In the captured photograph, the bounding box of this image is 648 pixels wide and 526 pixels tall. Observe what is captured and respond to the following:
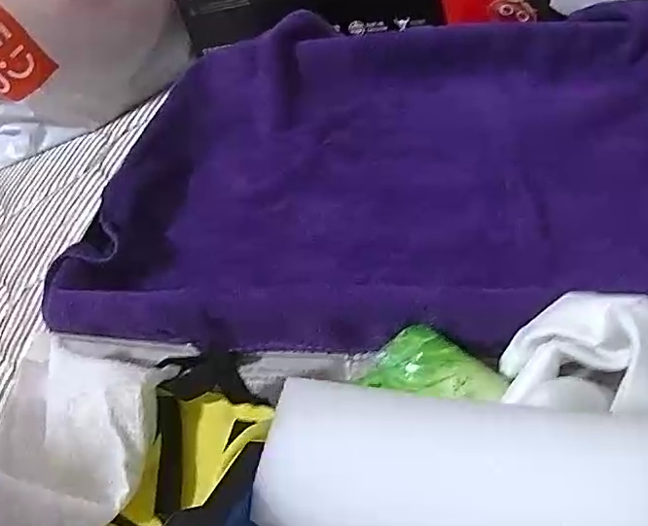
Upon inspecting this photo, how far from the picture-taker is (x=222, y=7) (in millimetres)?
432

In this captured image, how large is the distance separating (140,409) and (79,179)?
0.262m

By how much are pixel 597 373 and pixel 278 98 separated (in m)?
0.267

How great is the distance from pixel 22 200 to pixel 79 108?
8.6 centimetres

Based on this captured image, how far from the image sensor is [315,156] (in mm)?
341

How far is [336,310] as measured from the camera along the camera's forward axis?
0.232 metres

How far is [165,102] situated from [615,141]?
28.4 cm

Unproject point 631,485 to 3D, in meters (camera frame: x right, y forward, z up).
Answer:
(0.048, 0.082, -0.037)

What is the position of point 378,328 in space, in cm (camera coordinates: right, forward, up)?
(2.1, 23.2, -2.5)

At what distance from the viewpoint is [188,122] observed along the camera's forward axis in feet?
1.256

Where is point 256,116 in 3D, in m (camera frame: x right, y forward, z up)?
(-0.046, 0.372, 0.092)

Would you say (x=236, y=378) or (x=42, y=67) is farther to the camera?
(x=42, y=67)

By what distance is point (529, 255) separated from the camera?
24.9cm

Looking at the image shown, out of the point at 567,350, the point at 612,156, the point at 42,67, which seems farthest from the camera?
the point at 42,67

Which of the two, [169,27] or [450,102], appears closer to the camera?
[450,102]

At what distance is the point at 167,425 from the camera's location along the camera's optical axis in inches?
9.30

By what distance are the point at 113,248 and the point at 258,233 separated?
0.081 meters

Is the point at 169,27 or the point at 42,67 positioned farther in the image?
the point at 169,27

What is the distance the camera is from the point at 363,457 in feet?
0.312

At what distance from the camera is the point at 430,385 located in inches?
7.91

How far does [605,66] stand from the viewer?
12.19 inches

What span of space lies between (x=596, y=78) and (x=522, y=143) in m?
0.071

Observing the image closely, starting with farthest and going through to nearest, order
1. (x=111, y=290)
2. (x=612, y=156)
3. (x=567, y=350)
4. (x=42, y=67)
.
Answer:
(x=42, y=67) > (x=111, y=290) > (x=612, y=156) > (x=567, y=350)
